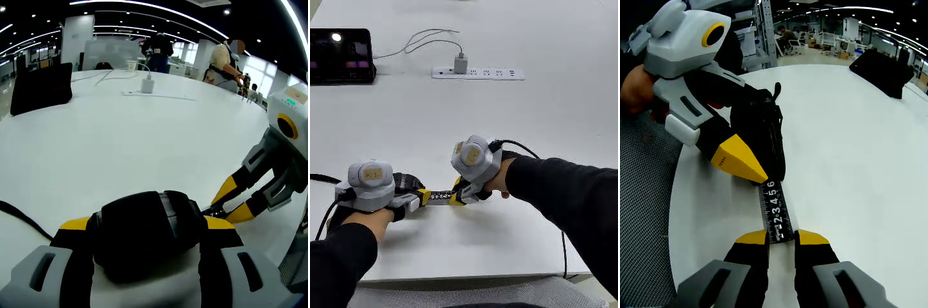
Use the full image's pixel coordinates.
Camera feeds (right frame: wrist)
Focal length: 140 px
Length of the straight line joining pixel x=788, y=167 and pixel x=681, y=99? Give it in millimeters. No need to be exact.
142
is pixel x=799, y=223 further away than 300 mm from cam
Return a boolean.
false
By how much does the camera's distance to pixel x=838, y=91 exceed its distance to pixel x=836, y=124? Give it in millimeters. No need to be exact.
72
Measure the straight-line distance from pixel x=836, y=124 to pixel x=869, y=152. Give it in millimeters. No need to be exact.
72
